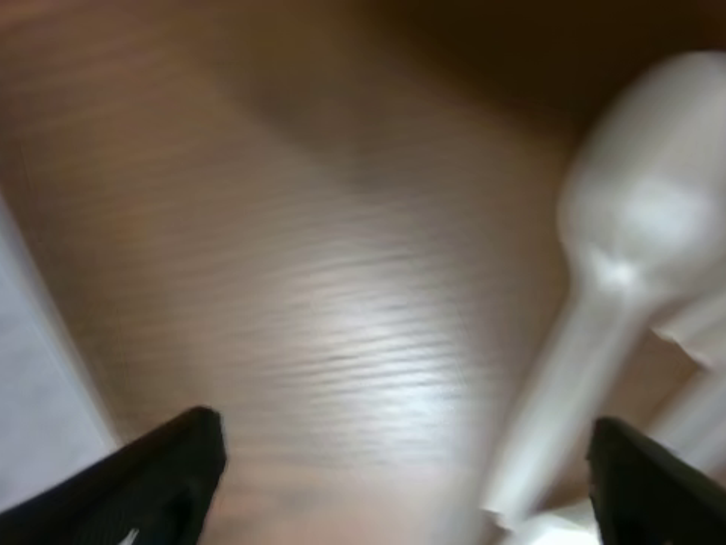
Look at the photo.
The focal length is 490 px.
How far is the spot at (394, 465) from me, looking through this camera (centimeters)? about 19 centimeters
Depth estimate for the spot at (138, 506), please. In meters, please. about 0.07 meters
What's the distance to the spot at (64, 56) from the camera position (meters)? about 0.15 meters
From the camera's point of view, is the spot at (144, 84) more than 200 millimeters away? no
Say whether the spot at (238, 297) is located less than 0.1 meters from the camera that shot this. no
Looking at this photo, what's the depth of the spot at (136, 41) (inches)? about 6 inches
